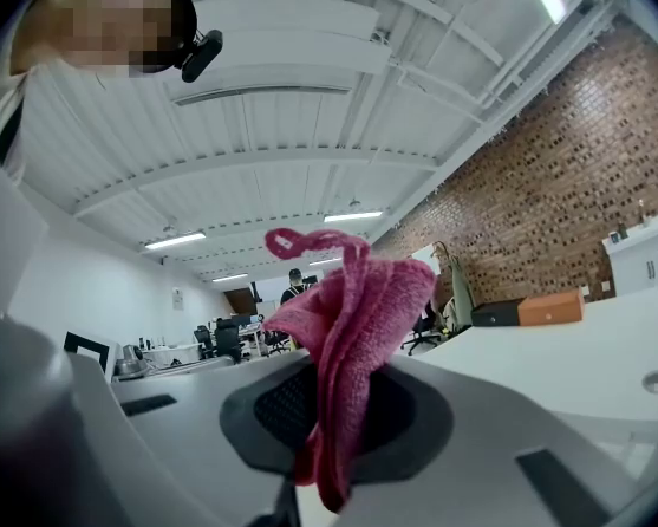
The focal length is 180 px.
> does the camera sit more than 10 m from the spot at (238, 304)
no
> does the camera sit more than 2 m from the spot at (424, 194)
yes
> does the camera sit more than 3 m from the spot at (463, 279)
no
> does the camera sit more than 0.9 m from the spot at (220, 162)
yes
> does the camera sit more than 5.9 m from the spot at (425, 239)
no
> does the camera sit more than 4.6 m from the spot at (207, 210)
no
